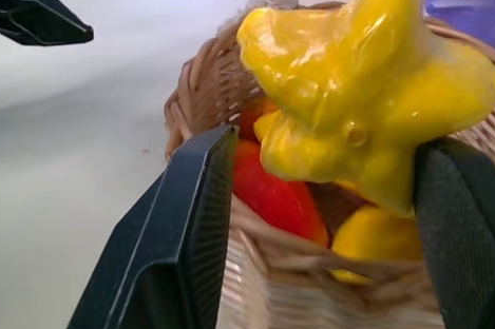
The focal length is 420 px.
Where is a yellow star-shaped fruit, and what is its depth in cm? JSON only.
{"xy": [364, 85], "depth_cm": 8.6}
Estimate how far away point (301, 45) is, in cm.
9.5
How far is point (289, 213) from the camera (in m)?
0.191
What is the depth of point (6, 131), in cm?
30.7
